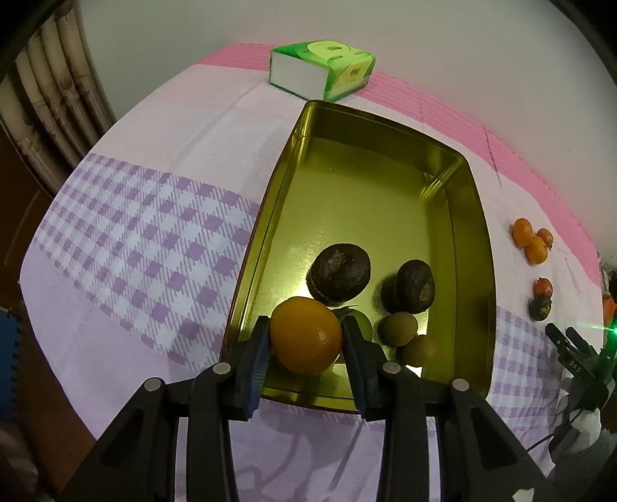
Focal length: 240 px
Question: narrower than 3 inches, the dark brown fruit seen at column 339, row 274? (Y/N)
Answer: Y

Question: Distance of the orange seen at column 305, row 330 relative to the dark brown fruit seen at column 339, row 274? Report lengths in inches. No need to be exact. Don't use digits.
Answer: two inches

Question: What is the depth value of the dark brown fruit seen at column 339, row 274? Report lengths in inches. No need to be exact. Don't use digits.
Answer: six inches

